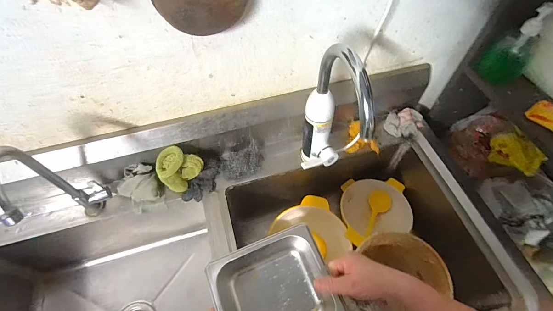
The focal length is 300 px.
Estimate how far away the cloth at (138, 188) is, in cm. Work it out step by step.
Edges: (141, 162), (141, 213)
Physical size ≈ 12.0 cm
Size in the image = 213 − 162 = 51 px
Depth = focal length × physical size / size in the image = 300 × 12.0 / 51 = 70.6 cm
